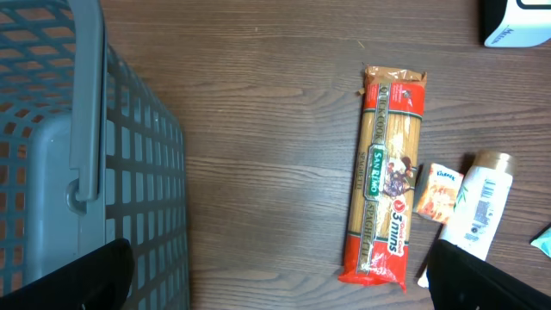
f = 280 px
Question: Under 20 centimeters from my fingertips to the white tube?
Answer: No

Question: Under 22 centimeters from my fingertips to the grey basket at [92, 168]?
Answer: Yes

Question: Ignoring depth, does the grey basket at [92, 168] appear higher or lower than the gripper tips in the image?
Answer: Higher

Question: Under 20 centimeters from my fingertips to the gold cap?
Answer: No

